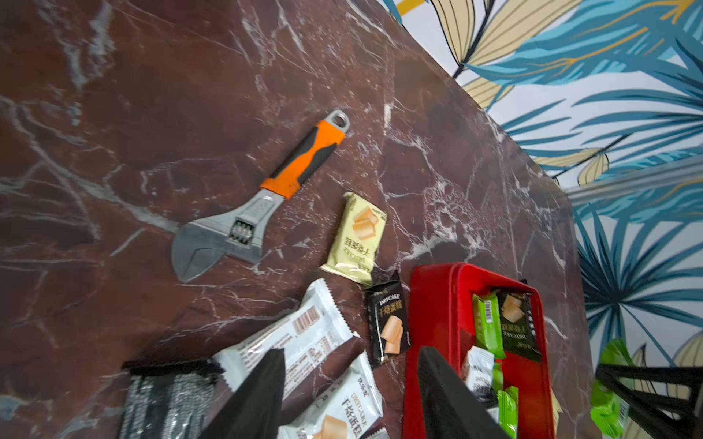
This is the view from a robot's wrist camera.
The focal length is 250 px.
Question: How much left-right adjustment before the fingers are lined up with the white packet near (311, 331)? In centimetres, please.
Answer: 3.1 cm left

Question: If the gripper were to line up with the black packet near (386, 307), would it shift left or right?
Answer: right

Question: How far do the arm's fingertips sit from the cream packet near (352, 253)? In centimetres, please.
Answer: 13.6 cm

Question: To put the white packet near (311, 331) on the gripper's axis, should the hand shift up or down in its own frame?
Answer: down

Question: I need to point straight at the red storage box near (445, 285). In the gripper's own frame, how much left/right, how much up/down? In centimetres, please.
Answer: 9.4 cm right and 7.7 cm down

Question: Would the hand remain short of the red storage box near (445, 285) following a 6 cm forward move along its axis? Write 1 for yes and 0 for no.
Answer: 1

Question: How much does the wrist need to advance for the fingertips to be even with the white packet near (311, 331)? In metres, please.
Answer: 0.072 m

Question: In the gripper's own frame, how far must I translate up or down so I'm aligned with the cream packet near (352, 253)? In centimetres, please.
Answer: 4.3 cm down

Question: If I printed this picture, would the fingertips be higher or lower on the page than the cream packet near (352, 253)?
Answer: lower

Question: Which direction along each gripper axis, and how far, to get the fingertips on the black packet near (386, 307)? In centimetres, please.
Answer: 3.5 cm right, 9.0 cm down and 11.3 cm forward

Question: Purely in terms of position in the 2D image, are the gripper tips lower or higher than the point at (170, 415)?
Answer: higher

